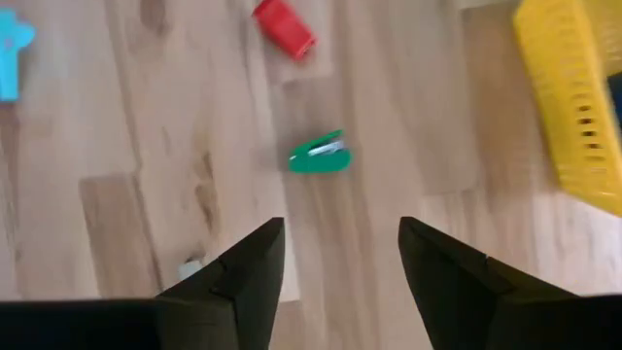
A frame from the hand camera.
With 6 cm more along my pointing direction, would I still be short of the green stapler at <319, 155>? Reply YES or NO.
YES
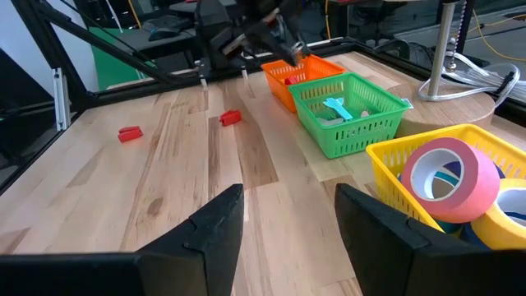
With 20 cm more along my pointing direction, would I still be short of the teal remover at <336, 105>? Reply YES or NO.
YES
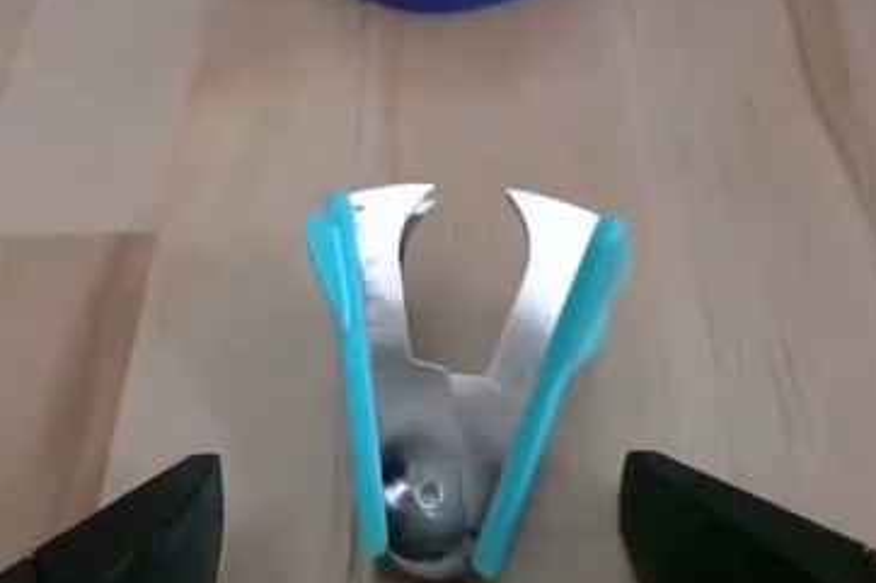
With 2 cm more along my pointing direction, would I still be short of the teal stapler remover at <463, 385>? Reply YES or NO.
NO
